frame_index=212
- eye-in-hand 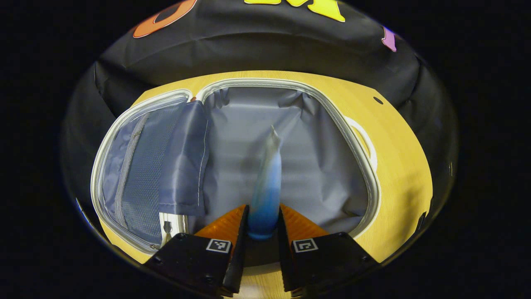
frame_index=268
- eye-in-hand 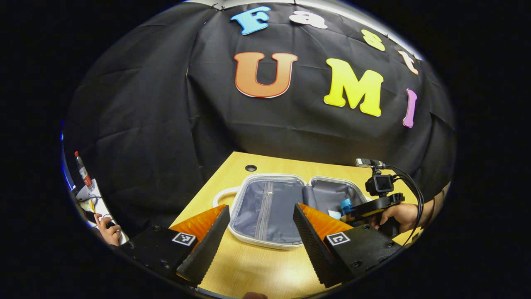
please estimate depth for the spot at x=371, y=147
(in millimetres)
The distance between the camera and the spot at x=371, y=147 comes out to 554 millimetres.
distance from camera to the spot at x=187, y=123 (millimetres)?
The scene depth at the spot at x=187, y=123 is 557 millimetres.
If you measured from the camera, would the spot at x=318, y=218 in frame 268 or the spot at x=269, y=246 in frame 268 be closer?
Out of the spot at x=318, y=218 in frame 268 and the spot at x=269, y=246 in frame 268, closest to the camera is the spot at x=318, y=218 in frame 268.
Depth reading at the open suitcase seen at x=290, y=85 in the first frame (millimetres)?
The scene depth at the open suitcase seen at x=290, y=85 in the first frame is 206 millimetres.
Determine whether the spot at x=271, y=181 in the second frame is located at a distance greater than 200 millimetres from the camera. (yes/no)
Yes
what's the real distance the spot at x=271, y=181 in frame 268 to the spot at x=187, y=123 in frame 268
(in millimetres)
In the real scene, the spot at x=271, y=181 in frame 268 and the spot at x=187, y=123 in frame 268 are separated by 510 millimetres, point to point.
